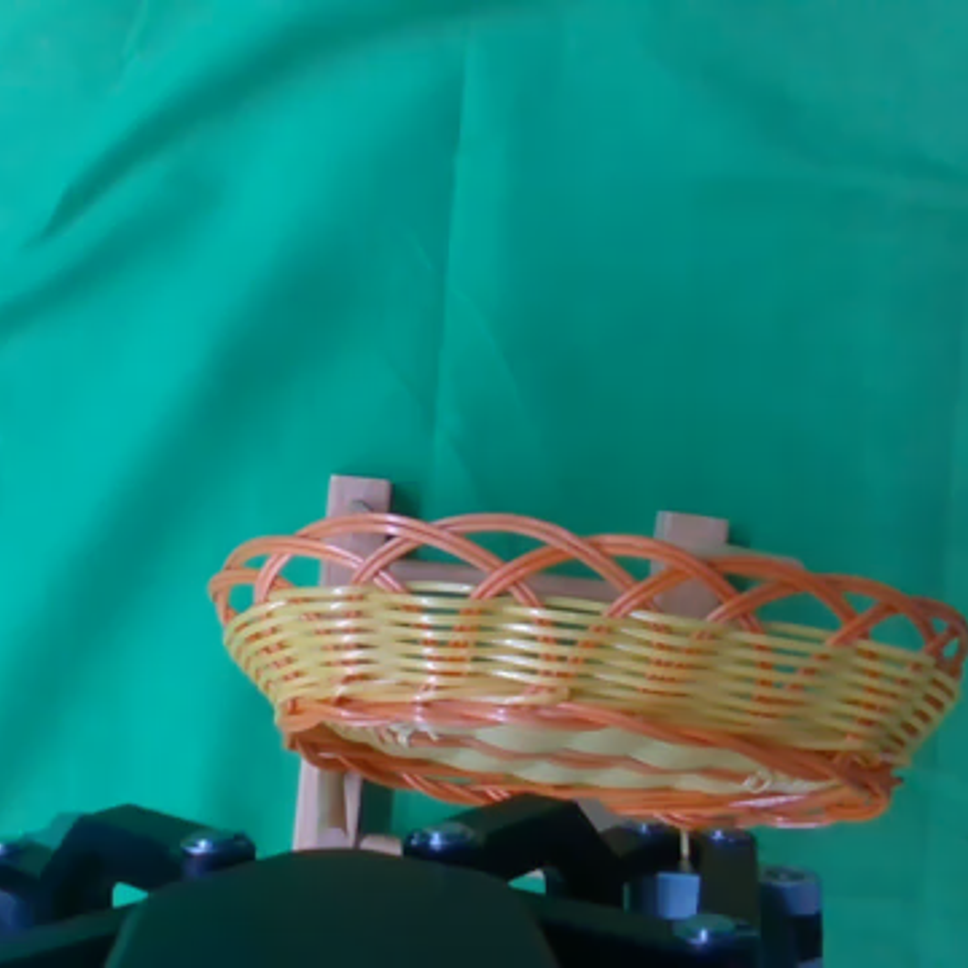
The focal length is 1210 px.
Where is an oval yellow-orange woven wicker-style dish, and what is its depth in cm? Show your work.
Location: (477, 689)
Endpoints: (225, 632), (949, 708)
Span in pixels = sqrt((949 - 225)**2 + (708 - 632)**2) = 728 px
Real span ~ 19.1 cm
Depth = focal length * real span / span in pixels = 1210 * 19.1 / 728 = 31.7 cm
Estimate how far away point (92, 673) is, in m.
0.423
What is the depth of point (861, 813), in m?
0.314
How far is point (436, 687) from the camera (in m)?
0.297
